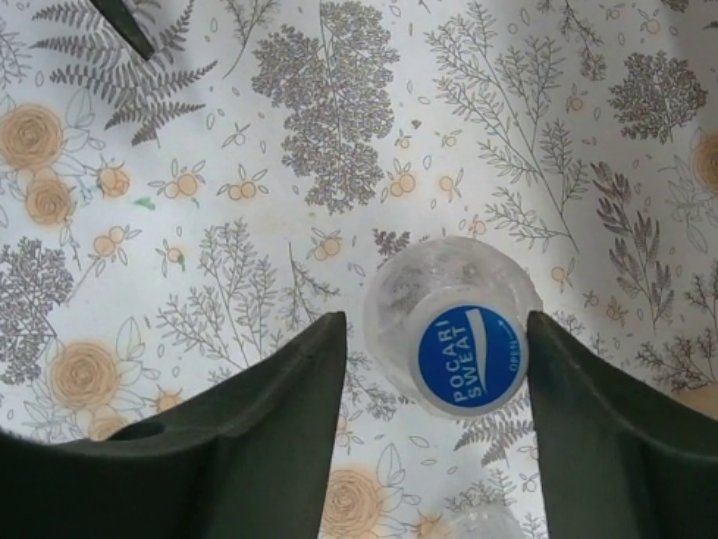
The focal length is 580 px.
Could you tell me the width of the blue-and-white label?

0.9 inches

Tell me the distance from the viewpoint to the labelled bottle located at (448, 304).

5.4 inches

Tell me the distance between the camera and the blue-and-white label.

5.3 inches

